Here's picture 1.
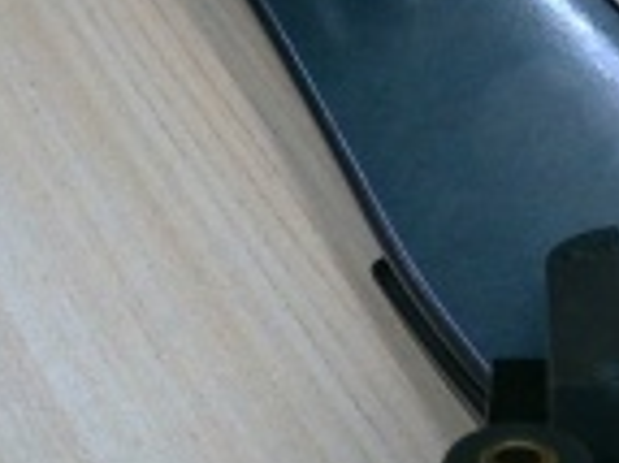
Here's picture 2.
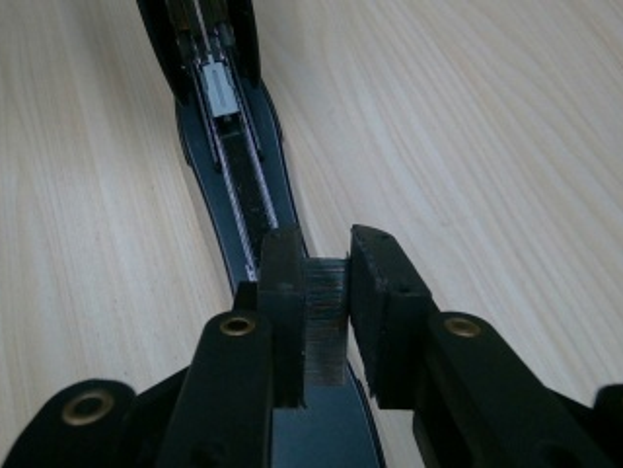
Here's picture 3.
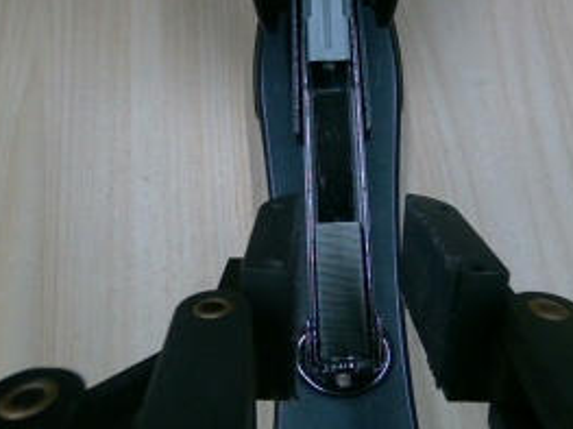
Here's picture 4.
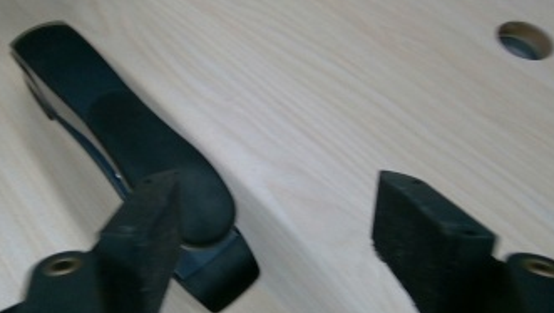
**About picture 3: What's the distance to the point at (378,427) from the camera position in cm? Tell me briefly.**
Estimated at 13 cm.

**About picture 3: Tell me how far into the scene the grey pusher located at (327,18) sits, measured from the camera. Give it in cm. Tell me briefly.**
Around 14 cm.

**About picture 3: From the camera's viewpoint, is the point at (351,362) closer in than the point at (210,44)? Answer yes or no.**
Yes

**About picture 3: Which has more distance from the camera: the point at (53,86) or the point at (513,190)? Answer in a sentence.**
It would be the point at (53,86).

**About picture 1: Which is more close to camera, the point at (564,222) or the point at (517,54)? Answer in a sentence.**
The point at (564,222) sits closer.

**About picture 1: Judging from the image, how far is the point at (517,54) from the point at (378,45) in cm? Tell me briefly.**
Best guess: 2 cm.

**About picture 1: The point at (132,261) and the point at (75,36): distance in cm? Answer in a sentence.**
I get 4 cm.

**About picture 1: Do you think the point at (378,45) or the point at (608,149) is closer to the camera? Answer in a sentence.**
Pretty sure it's the point at (608,149).

